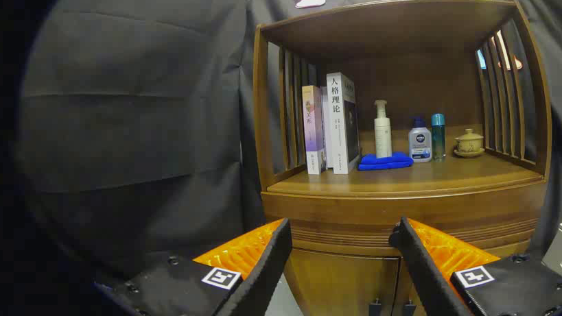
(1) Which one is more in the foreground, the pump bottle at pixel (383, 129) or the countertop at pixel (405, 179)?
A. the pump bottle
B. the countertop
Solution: B. the countertop
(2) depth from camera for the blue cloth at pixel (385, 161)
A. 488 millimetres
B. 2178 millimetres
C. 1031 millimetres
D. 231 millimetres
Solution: A. 488 millimetres
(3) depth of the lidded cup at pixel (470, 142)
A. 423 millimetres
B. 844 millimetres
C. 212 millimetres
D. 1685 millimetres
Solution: A. 423 millimetres
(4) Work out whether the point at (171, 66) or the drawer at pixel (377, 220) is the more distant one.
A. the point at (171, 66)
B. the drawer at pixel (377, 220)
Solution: A. the point at (171, 66)
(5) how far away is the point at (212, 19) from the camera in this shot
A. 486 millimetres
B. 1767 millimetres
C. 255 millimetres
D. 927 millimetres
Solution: D. 927 millimetres
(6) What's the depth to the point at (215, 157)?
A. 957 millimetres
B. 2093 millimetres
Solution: A. 957 millimetres
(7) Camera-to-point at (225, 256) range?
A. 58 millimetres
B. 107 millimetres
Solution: B. 107 millimetres
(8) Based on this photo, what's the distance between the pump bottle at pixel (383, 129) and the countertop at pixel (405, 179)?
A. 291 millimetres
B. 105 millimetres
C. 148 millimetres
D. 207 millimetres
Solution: D. 207 millimetres
